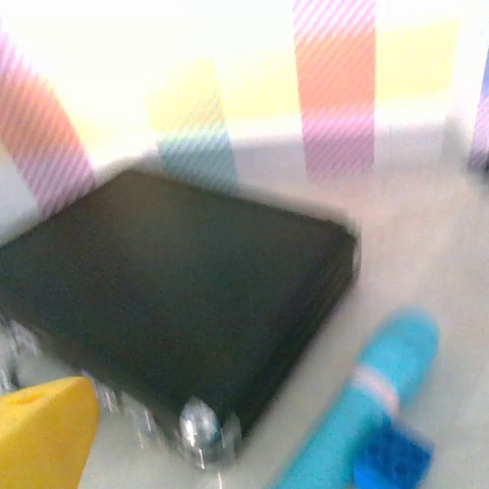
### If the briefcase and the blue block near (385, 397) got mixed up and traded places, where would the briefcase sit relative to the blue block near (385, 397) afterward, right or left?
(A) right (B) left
A

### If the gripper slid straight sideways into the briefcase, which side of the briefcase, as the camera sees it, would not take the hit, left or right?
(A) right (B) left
B

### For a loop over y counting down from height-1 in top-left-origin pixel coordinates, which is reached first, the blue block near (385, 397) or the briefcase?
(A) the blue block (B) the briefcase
A

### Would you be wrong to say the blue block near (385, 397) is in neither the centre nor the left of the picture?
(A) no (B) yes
A

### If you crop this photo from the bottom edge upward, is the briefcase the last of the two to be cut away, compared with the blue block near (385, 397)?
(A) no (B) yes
B

